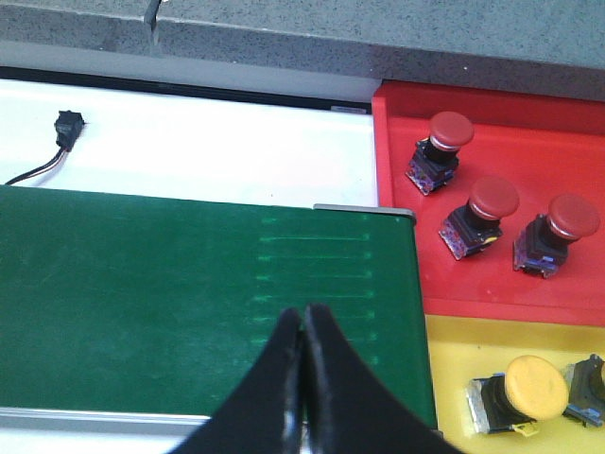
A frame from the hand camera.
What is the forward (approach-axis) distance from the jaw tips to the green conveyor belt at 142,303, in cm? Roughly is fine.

Close to 16 centimetres.

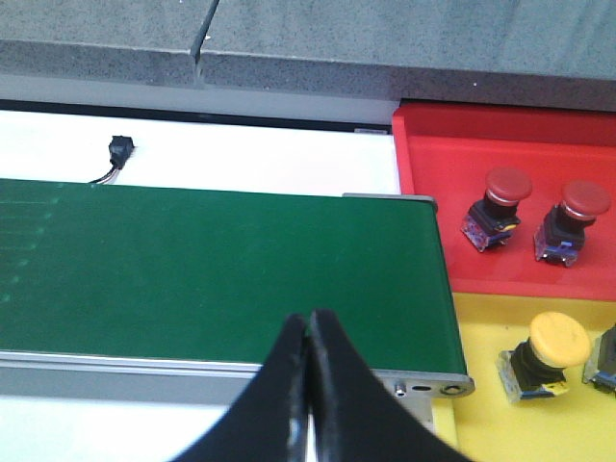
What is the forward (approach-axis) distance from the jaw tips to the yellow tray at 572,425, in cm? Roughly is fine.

Close to 18 centimetres.

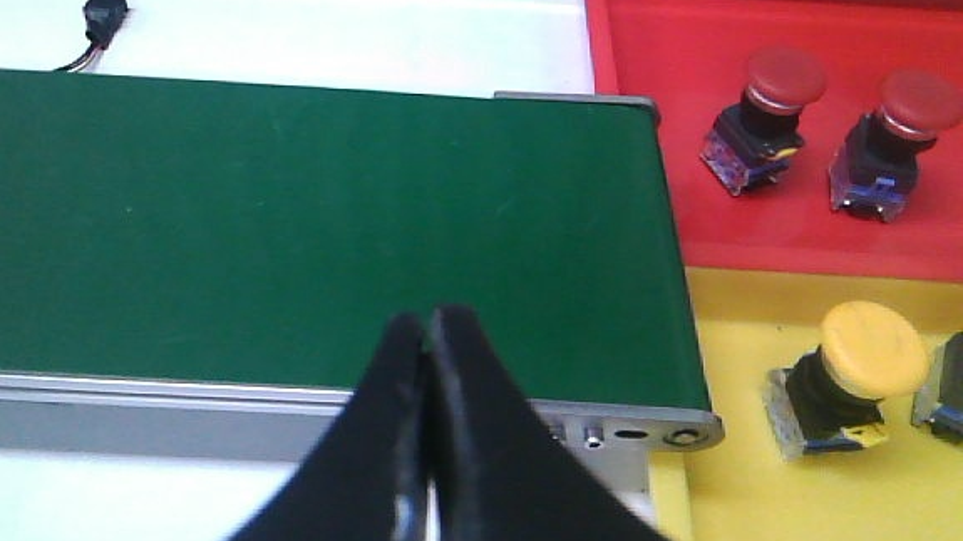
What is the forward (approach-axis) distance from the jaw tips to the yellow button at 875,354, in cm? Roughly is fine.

Close to 16 centimetres.

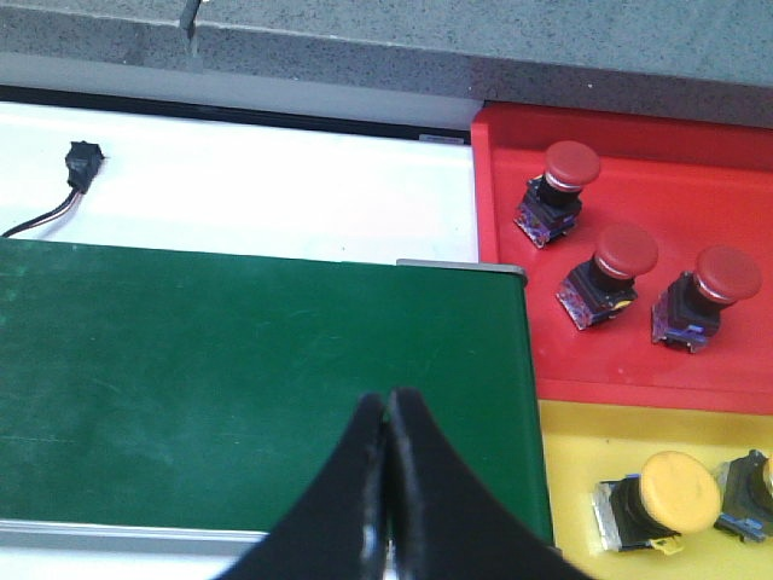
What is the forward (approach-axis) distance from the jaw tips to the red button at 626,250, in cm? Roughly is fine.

Close to 24 centimetres.

